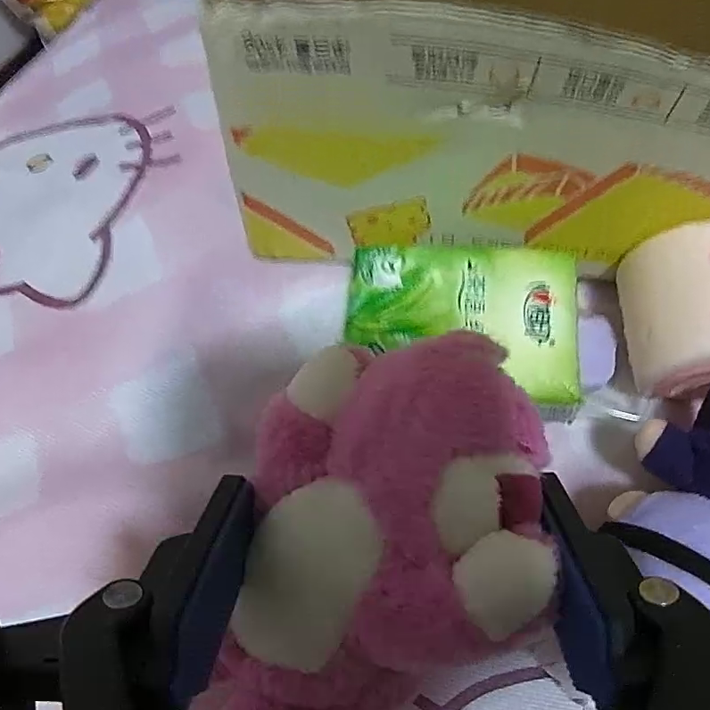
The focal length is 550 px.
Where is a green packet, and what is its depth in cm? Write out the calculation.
Pixel: (408, 292)
Edge pixels: (346, 320), (576, 338)
Span in pixels = sqrt((576 - 346)^2 + (338 - 320)^2) = 231 px
Physical span: about 7.1 cm
Depth = focal length * physical span / span in pixels = 550 * 7.1 / 231 = 16.9 cm
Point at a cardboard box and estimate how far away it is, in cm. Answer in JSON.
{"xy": [449, 50], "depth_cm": 11.4}
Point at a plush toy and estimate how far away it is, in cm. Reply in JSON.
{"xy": [399, 557], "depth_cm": 9.5}
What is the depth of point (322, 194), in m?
0.167
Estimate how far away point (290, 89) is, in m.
0.127
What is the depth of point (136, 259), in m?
0.203
